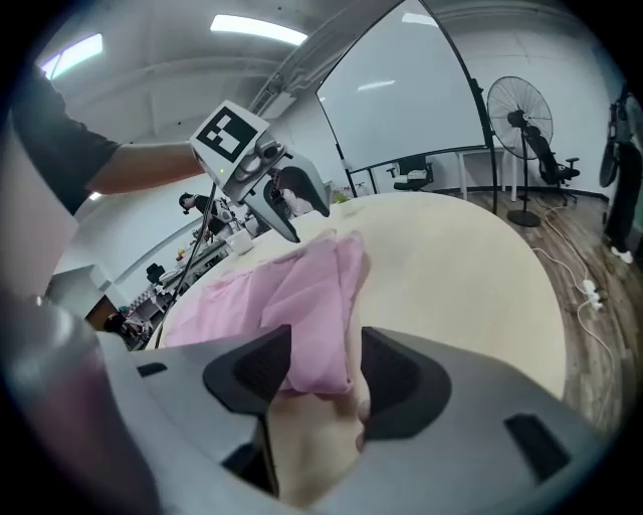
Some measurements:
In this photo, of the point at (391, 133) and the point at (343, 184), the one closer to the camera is the point at (391, 133).
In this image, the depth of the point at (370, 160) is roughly 1.094 m.
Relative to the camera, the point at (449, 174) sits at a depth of 1.948 m.
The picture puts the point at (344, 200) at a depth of 0.478 m.
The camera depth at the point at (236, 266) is 0.484 m.
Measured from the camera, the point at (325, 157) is 3.192 m away.
